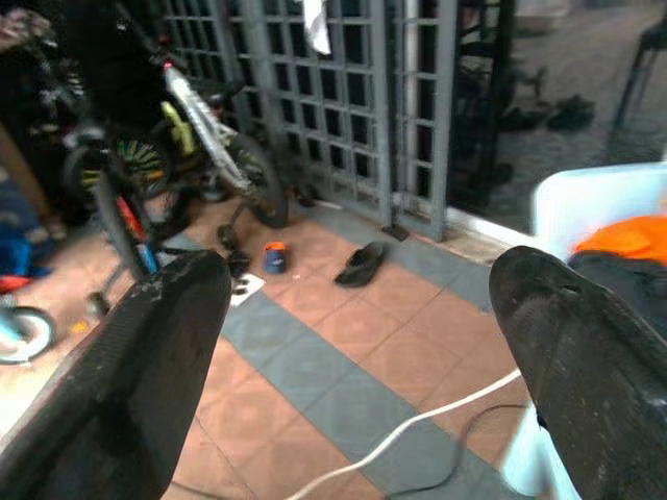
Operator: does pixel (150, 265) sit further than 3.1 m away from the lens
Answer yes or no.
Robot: no
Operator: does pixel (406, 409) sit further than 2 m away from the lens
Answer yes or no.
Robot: no
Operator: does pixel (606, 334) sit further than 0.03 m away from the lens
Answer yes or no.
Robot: yes
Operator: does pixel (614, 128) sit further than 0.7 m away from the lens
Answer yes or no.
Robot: yes
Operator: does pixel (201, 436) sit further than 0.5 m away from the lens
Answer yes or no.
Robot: yes
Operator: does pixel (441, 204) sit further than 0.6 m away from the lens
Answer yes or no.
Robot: yes
